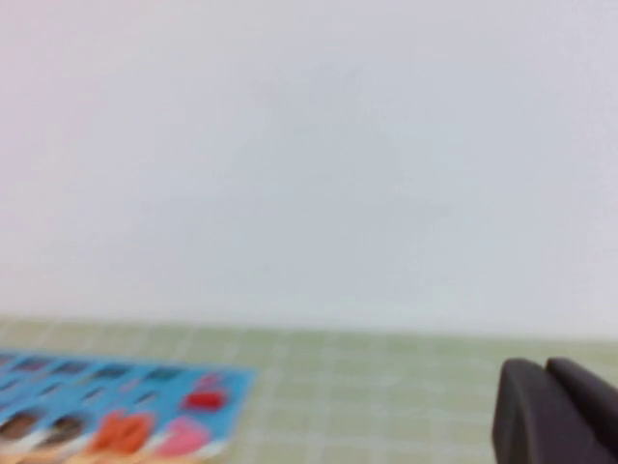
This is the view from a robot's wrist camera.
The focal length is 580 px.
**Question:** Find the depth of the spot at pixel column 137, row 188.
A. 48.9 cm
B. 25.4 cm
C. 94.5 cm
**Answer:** A

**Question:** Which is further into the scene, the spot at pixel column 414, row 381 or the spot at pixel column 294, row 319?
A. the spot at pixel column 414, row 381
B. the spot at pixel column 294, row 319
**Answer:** B

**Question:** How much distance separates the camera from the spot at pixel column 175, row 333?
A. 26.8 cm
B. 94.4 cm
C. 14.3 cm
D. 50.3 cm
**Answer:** D

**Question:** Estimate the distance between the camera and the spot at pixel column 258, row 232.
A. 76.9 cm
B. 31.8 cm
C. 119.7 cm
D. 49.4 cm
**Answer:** D

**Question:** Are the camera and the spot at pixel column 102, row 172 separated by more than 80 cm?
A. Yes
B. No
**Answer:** B

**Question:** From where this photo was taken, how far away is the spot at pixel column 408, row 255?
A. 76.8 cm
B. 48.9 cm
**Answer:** B

